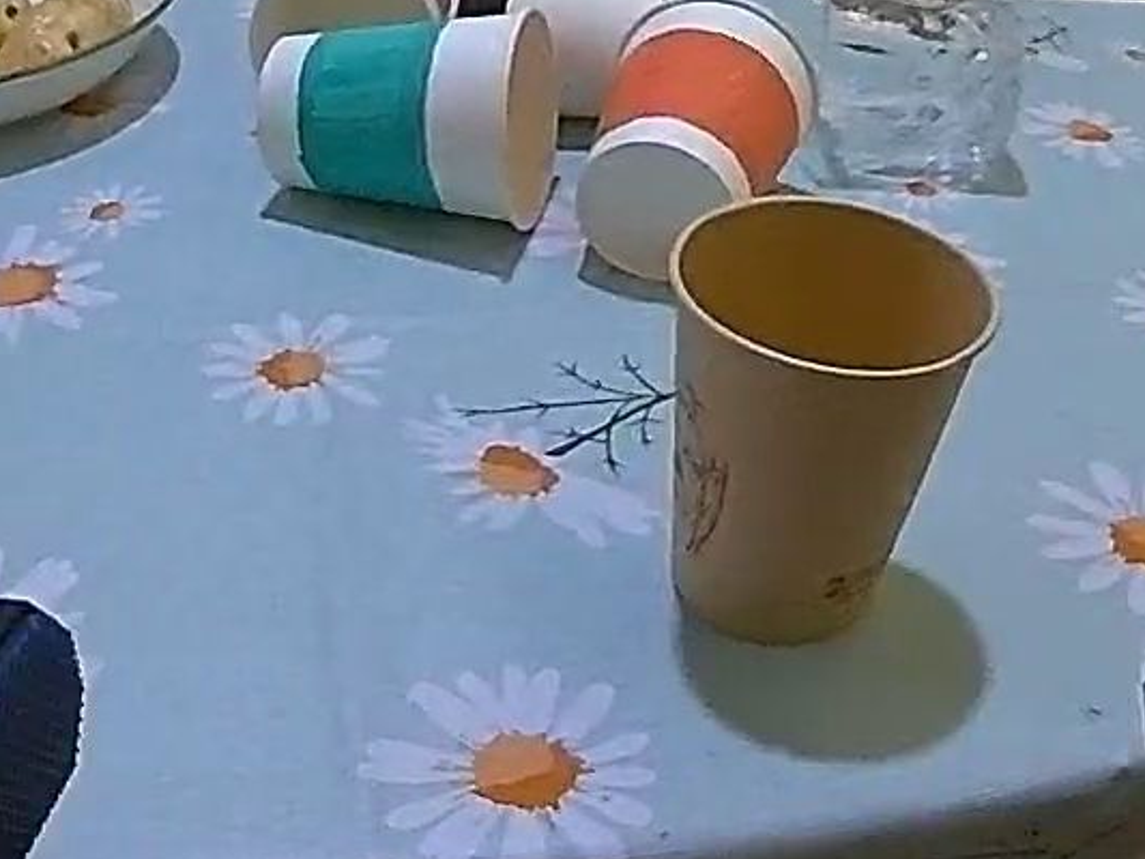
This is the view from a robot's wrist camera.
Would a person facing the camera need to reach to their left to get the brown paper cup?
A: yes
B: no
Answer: A
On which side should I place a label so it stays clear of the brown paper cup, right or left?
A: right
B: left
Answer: B
